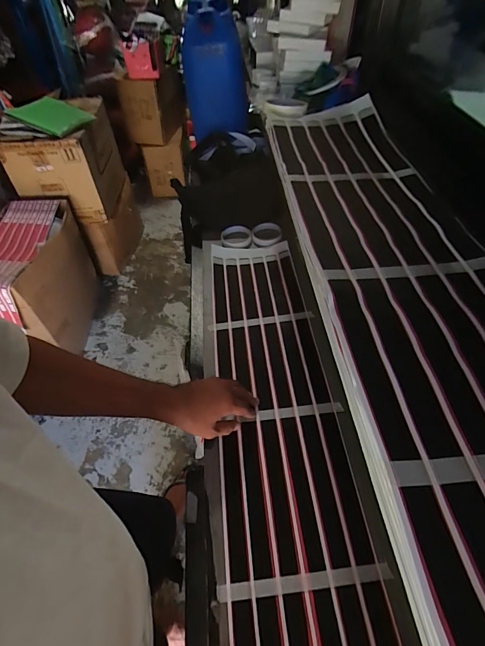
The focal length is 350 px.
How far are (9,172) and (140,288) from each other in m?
0.825

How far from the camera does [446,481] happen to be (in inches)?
10.40

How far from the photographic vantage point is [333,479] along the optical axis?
565 millimetres

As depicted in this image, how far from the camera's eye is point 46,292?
5.188 feet

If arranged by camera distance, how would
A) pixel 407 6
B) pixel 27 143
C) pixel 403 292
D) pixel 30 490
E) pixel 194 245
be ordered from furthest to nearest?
1. pixel 27 143
2. pixel 194 245
3. pixel 407 6
4. pixel 403 292
5. pixel 30 490

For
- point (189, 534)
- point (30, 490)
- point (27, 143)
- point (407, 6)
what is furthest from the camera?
point (27, 143)

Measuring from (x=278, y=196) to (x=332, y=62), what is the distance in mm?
301

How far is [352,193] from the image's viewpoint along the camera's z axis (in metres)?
0.570

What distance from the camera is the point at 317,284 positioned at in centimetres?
39.9

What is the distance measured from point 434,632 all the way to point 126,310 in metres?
1.881

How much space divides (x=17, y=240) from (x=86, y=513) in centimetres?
163.9

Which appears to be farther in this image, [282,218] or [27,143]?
[27,143]

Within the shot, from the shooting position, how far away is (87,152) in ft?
5.571

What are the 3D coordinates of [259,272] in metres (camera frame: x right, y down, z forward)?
(0.044, -0.131, 0.909)

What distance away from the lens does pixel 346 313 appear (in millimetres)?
404

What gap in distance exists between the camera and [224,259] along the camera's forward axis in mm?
902

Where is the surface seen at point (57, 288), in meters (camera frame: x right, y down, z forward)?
(-0.872, -0.164, 1.636)

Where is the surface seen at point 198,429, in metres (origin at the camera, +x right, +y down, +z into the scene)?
(-0.066, 0.160, 0.522)

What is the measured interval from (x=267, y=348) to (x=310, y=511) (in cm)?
31.7

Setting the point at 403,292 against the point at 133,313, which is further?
the point at 133,313

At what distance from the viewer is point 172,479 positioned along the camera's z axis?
1322 millimetres

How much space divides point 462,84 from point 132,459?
151.2cm
